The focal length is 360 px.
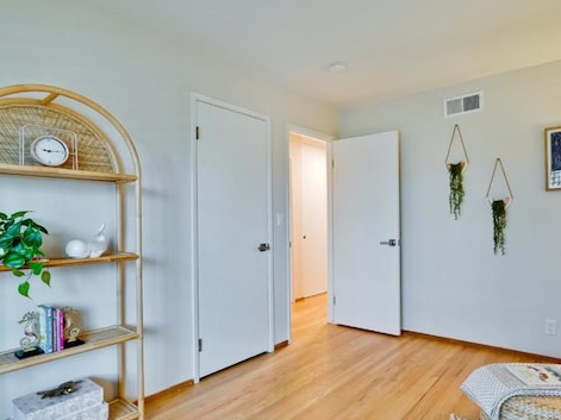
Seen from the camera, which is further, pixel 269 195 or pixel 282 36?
pixel 269 195

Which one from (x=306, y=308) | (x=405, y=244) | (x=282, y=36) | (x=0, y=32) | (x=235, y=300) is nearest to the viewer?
(x=0, y=32)

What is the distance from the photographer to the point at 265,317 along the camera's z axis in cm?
318

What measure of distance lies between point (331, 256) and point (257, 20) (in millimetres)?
2471

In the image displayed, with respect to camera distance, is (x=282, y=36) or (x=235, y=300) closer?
(x=282, y=36)

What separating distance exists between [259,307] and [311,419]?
1.17 m

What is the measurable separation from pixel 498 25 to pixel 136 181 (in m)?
2.42

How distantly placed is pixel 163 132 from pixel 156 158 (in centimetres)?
19

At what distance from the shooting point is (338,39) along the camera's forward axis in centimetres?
252

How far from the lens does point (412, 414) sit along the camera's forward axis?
2067 millimetres

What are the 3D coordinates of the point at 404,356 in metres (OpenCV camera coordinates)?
(1.06, 1.25, 2.97)

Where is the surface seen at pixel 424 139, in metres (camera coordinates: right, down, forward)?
(1.42, -0.69, 3.44)

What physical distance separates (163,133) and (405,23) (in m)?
1.73

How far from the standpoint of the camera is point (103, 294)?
219cm

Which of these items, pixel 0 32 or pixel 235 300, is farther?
pixel 235 300

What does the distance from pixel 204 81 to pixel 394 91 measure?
6.00 ft

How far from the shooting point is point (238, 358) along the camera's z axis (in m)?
2.96

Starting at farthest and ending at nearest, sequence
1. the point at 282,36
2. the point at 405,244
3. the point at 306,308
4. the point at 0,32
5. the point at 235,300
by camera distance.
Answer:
1. the point at 306,308
2. the point at 405,244
3. the point at 235,300
4. the point at 282,36
5. the point at 0,32

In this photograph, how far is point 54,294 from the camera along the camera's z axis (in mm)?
2033

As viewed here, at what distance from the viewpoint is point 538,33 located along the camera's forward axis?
90.2 inches

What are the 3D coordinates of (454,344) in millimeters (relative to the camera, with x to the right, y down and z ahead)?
(1611, 1245, 3175)

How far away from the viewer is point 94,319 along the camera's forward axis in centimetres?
216

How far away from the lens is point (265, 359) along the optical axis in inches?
120
